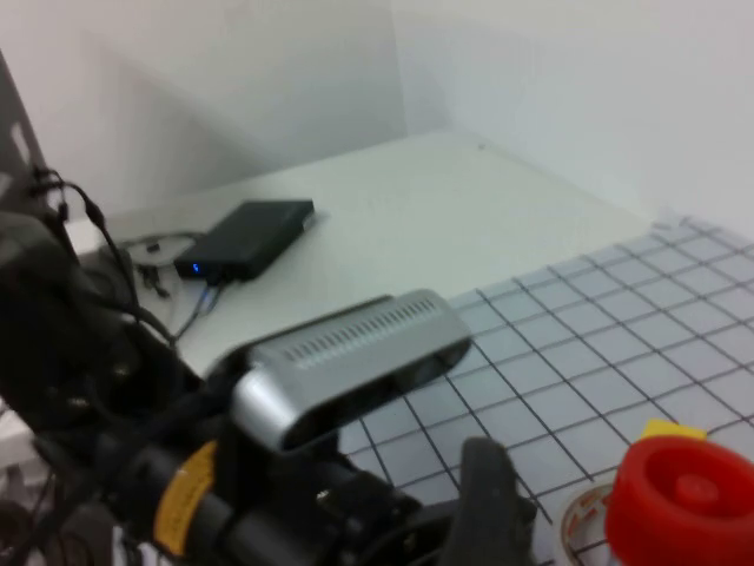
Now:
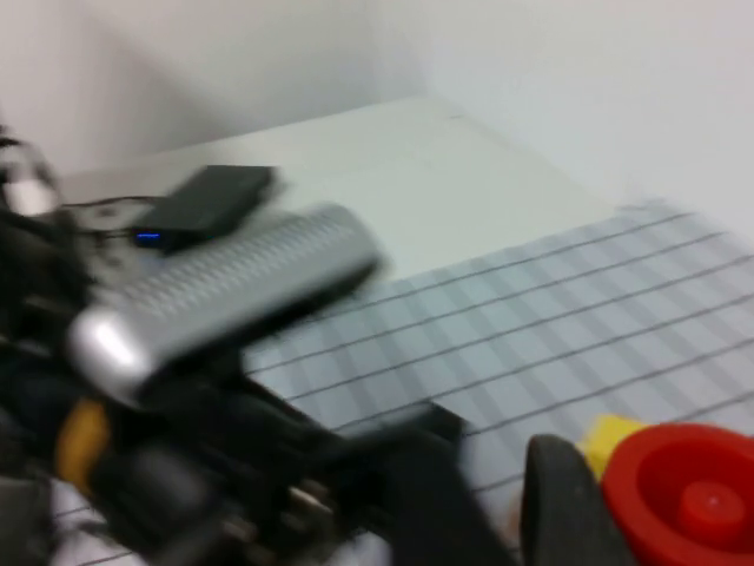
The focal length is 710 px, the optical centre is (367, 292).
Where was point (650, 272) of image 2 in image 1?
[685, 286]
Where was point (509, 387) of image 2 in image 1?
[551, 400]
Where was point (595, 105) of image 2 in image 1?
[621, 127]
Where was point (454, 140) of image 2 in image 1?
[482, 168]
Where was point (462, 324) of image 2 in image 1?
[501, 342]
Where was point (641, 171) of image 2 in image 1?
[670, 189]
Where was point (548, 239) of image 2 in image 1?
[581, 258]
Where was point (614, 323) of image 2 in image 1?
[652, 336]
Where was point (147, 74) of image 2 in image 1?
[185, 118]
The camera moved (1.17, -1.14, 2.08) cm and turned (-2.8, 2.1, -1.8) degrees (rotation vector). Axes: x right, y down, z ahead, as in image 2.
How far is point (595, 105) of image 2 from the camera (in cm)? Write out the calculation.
Same point in image 1: (621, 127)
Lens distortion: small
With the camera's turn undone = (621, 127) rotated by (2.8, -2.1, 1.8) degrees = (601, 100)
Disparity in x = 601 - 595 = 6 px, too small to triangulate
Estimated depth ≈ 71.5 cm
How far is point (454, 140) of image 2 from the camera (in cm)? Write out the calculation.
Same point in image 1: (482, 168)
Lens distortion: small
With the camera's turn undone = (482, 168) rotated by (2.8, -2.1, 1.8) degrees = (461, 136)
Disparity in x = 461 - 454 = 7 px, too small to triangulate
Estimated depth ≈ 92.8 cm
